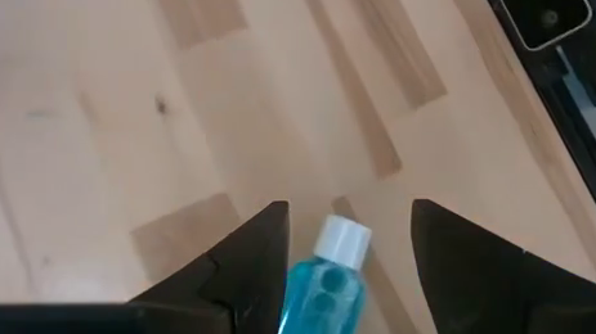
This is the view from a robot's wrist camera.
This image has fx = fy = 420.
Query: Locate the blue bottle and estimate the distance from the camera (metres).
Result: (325, 299), 0.174m
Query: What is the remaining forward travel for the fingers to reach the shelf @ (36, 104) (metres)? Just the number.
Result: Shelf not visible.
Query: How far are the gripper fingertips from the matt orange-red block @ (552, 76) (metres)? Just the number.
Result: No matt orange-red block in this image.
